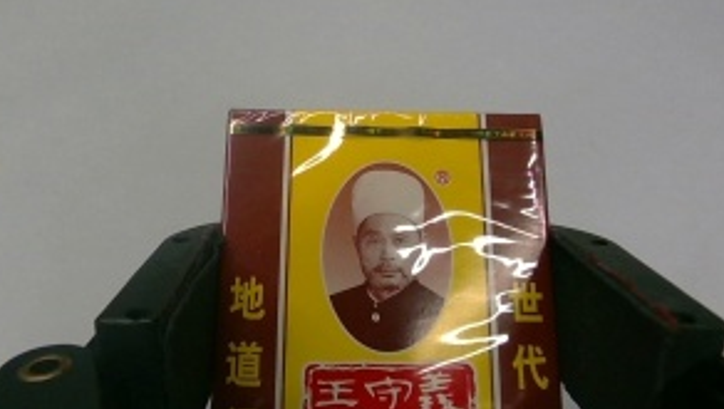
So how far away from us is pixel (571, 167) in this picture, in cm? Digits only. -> 16.6
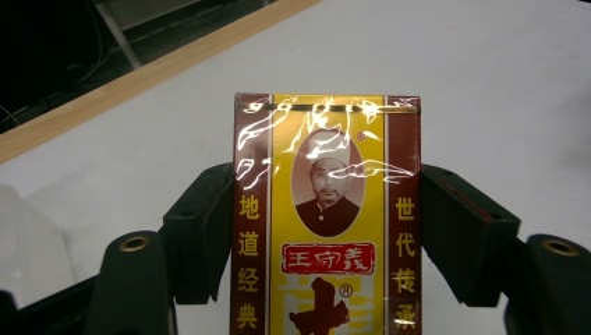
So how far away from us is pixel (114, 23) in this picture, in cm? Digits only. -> 122.4
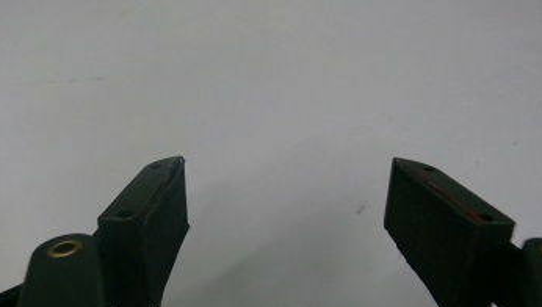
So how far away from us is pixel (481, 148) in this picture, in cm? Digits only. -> 16.1
